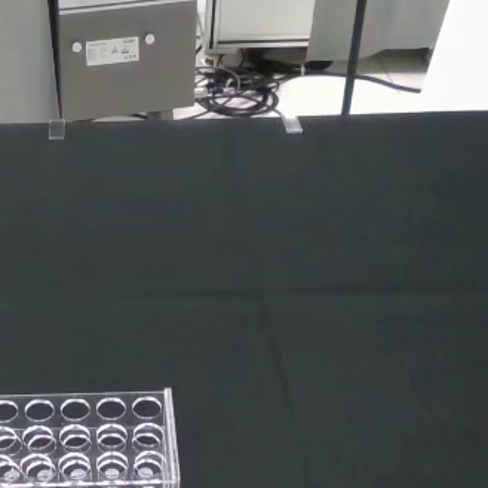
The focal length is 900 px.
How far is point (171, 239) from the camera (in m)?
0.874
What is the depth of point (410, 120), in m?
1.049
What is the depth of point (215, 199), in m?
0.928
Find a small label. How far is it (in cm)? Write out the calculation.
Pixel: (123, 49)
Edge pixels: (87, 54), (138, 48)
Size in the image = √((138 − 87)² + (54 − 48)²) = 51 px
Real size ≈ 12.2 cm
Distance from the camera = focal length × real size ÷ size in the image = 900 × 12.2 ÷ 51 = 215.3 cm
